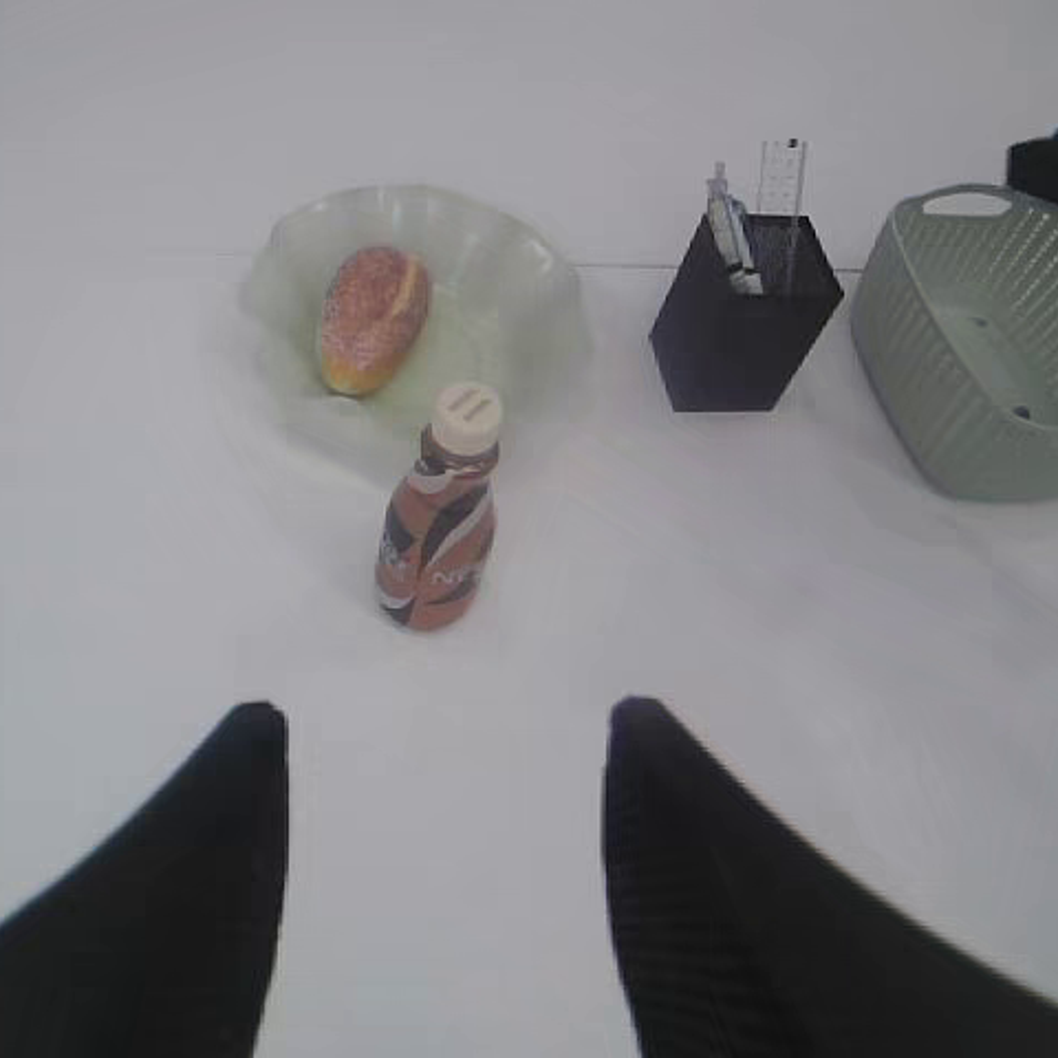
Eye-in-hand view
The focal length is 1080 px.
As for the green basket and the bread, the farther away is the green basket.
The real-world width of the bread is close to sixty-one millimetres.
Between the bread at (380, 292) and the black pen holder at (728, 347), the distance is two hundred sixteen millimetres.
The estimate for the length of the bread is ninety-six millimetres.
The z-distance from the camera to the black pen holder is six hundred sixty-eight millimetres.
